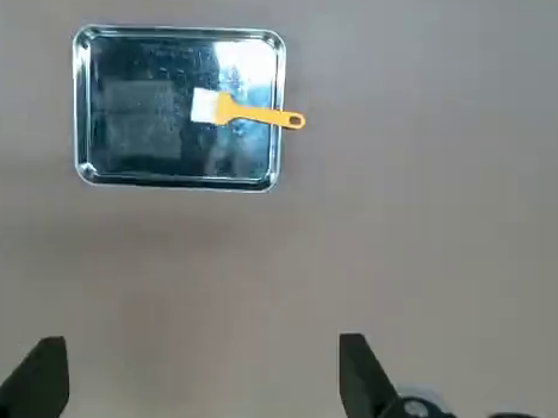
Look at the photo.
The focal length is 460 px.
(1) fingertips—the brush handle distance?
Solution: 0.449 metres.
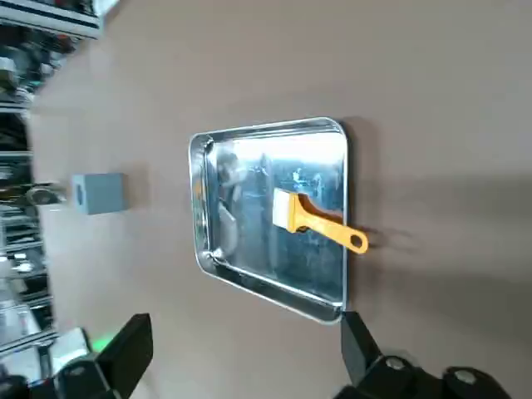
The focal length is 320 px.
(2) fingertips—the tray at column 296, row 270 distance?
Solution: 0.221 metres.
